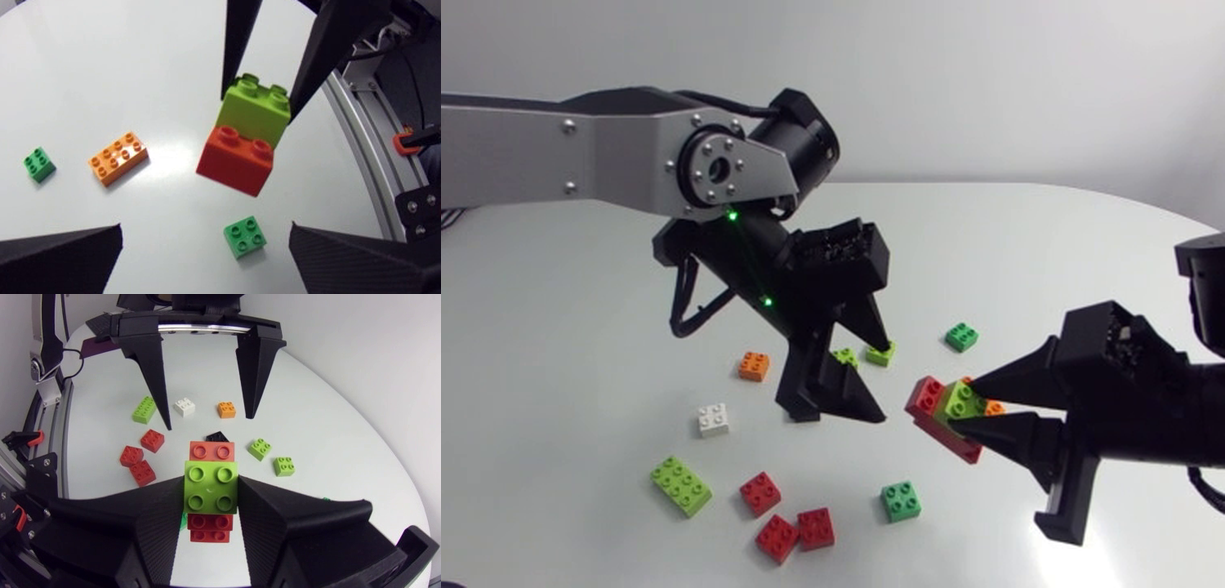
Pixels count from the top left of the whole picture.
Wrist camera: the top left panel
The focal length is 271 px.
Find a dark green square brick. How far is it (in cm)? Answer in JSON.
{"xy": [244, 235], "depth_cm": 24.8}
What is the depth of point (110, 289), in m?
0.24
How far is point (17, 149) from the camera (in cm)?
31.5
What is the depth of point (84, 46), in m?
0.42
